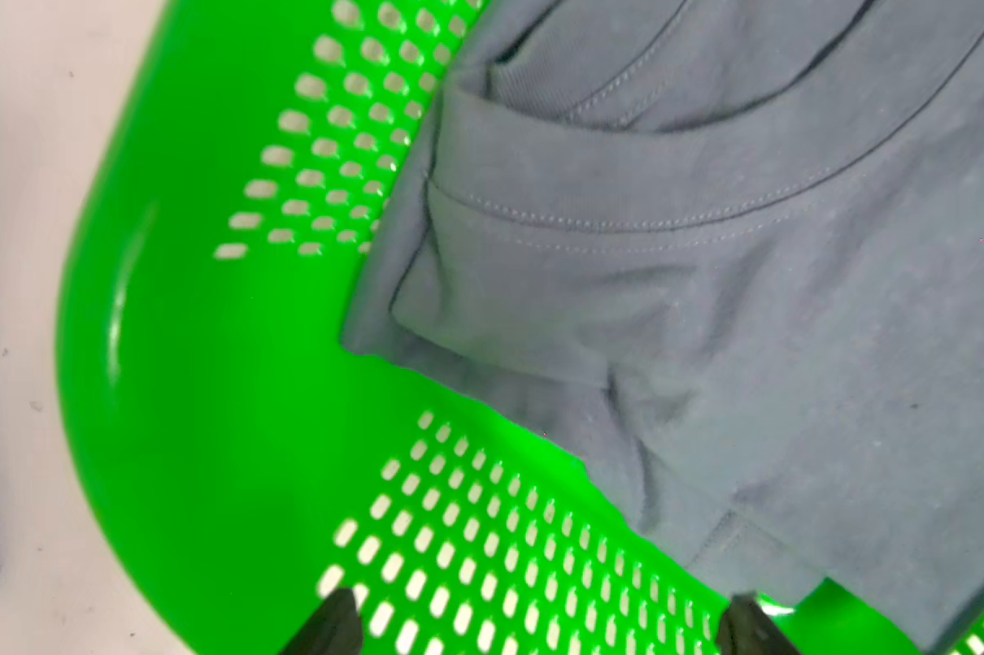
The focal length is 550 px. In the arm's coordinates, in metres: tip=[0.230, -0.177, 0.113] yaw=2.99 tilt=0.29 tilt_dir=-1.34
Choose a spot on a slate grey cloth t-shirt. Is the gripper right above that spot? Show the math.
Slate grey cloth t-shirt: pixel (843, 264)
Going straight down, the gripper lands at: (577, 415)
Gap right in the image ≈ 0.076 m
Gap up in the image ≈ 0.049 m
Image right, in the arm's axes = (cos(yaw), sin(yaw)) = (cos(2.99), sin(2.99)) = (-0.989, 0.151)
Image up, in the arm's axes = (-sin(yaw), cos(yaw)) = (-0.151, -0.989)
Move = gap right × image right + gap up × image up = 0.076 × (-0.989, 0.151) + 0.049 × (-0.151, -0.989) = (-0.083, -0.037) m
Goal = tip + move = (0.230, -0.177) + (-0.083, -0.037) = (0.147, -0.214) m
Distance to move = √((-0.083)² + (-0.037)²) = 0.091 m
Lined up (within 0.02 m)? 0.091 ≥ 0.02, so no
